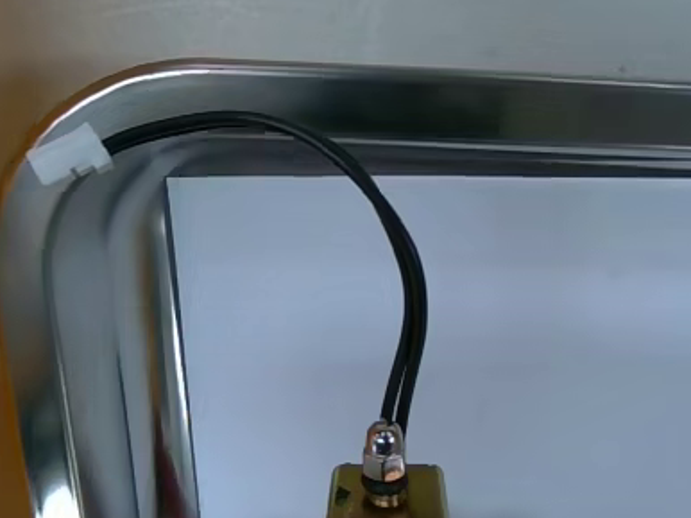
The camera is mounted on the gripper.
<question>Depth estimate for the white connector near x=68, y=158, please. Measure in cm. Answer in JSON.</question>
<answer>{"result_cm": 11.6}</answer>
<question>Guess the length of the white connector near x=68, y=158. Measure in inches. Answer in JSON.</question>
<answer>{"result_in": 0.5}</answer>
